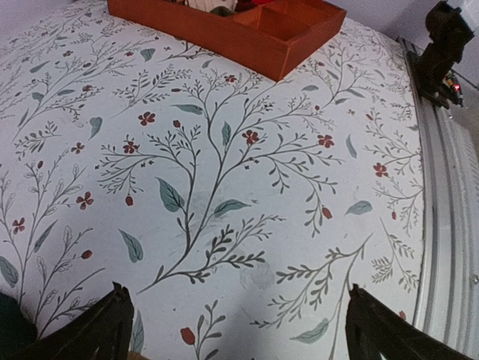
How far off are the gripper fingertips from the orange tray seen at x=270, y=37, in inches? Digits only. 9.8
